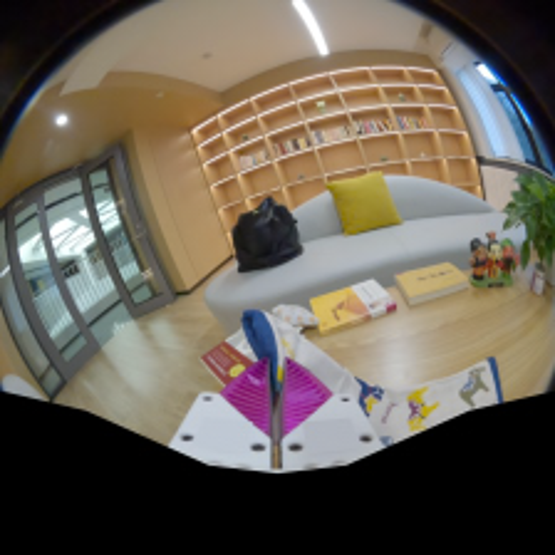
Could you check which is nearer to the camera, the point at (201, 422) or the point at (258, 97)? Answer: point at (201, 422)
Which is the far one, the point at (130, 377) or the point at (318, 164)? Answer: point at (318, 164)
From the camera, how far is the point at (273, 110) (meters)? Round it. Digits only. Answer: 2.2
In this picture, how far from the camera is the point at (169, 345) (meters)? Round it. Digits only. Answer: 1.5
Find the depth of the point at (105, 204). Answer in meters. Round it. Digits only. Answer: 1.9
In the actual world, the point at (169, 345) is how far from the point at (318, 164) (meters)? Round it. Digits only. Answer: 2.6
